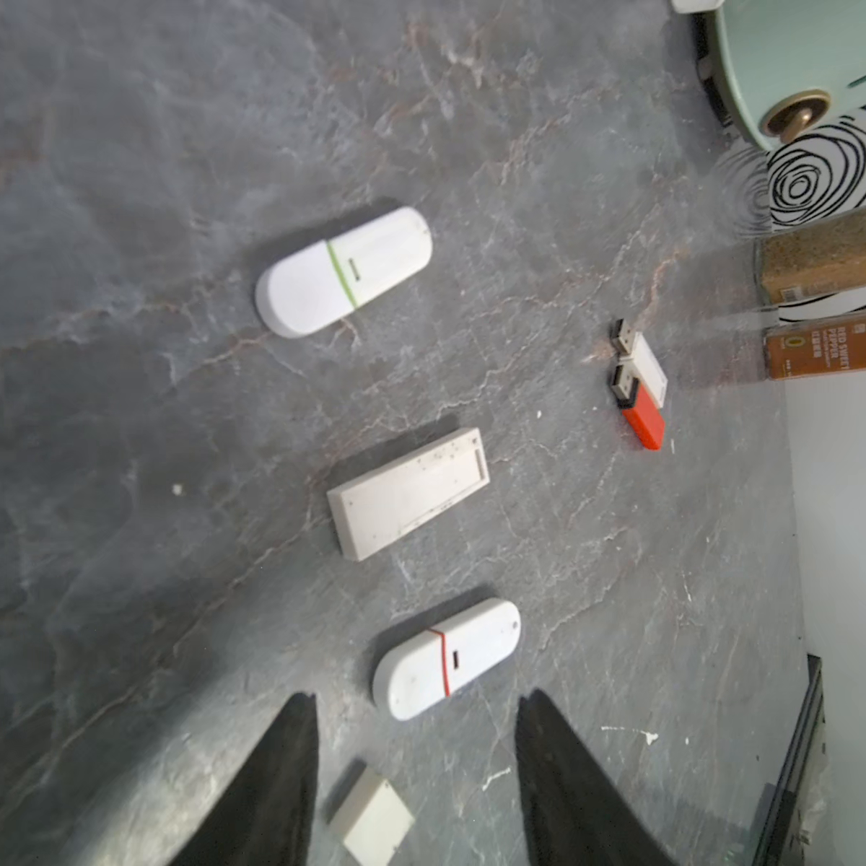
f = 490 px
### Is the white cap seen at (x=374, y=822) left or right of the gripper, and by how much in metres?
0.011 to the left

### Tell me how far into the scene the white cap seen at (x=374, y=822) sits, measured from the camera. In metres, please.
0.122

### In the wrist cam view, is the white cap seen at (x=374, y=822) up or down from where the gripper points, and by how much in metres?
0.048 down

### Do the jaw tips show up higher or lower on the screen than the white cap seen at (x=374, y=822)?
higher

